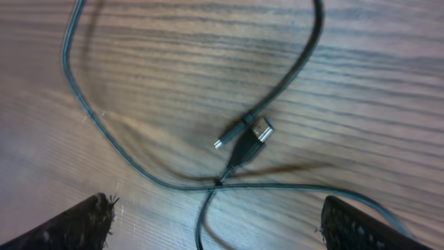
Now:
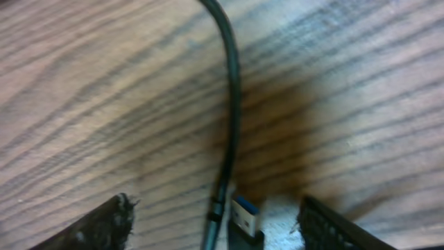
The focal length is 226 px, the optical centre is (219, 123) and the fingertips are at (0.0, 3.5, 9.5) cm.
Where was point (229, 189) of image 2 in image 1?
[260, 113]
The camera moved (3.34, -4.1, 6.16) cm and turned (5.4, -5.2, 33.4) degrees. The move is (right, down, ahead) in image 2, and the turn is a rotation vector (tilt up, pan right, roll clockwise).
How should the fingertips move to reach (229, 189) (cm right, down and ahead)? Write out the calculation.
Same point in image 1: (260, 113)
Lens distortion: small
Without the rotation = (260, 113) rotated by (-5.4, 5.2, -33.4) degrees = (274, 106)
Shift in y = 106 - 189 = -83 px
Pixels from centre = 106 - 123 = -17 px
Depth = (focal length × move down - pixels from centre × move ahead) / shift = (226 × (-4.1) - (-17) × 6.16) / (-83) = (-926.6 - (-104.72)) / (-83) = -821.88 / (-83) = 9.9 cm
Right of the camera = (x - centre x) × depth / focal length = (229 - 219) × 9.9 / 226 = 0.4 cm
Down from the camera = (y - centre y) × depth / focal length = (189 - 123) × 9.9 / 226 = 2.9 cm
Offset = (right, down, depth) - fingertips = (0.4, 2.9, 9.9) - (0.0, 3.5, 9.5) = (0.4, -0.6, 0.4) cm
Would closing now pinch that exact spot? maybe
